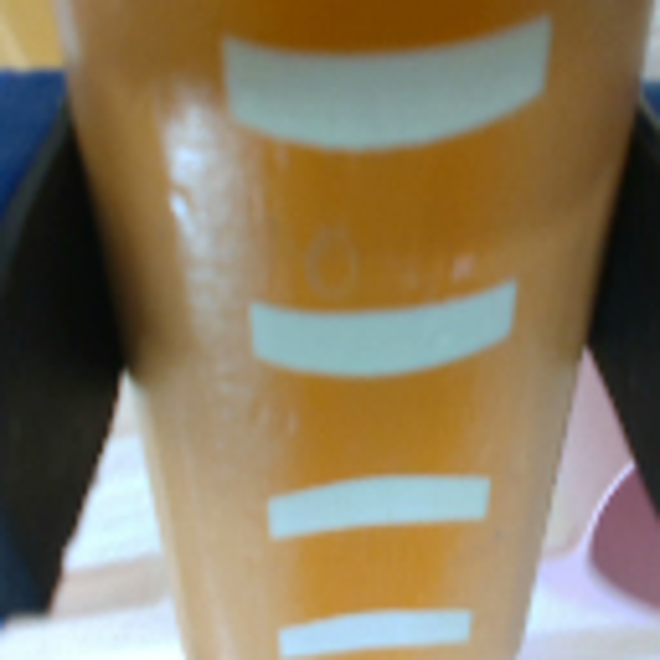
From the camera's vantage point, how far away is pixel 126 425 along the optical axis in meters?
0.324

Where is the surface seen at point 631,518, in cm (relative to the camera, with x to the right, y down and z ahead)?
(11.6, 5.5, 24.7)

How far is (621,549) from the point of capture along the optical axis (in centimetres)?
23.8

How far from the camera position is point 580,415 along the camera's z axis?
0.705 feet

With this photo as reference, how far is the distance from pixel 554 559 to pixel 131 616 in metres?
0.286

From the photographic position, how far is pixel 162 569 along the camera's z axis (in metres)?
0.384

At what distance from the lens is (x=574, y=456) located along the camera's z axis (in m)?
0.214

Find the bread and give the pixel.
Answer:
(348, 337)

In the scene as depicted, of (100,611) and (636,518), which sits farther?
(100,611)

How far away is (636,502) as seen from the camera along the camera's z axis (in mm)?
251

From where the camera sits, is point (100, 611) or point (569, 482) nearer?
point (569, 482)

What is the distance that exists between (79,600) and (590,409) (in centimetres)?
32.4

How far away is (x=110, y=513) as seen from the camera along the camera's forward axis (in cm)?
35.8

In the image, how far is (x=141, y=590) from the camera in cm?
39.4

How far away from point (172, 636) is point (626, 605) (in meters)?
0.292

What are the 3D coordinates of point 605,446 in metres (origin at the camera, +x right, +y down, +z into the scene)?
(0.085, 0.027, 0.199)

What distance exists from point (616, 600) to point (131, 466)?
0.772ft
